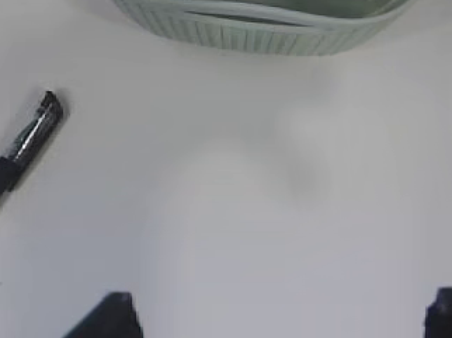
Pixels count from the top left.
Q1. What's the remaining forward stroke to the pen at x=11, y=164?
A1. 208 millimeters

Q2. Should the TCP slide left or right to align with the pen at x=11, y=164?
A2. left

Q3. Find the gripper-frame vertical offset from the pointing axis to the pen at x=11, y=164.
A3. down: 64 millimeters

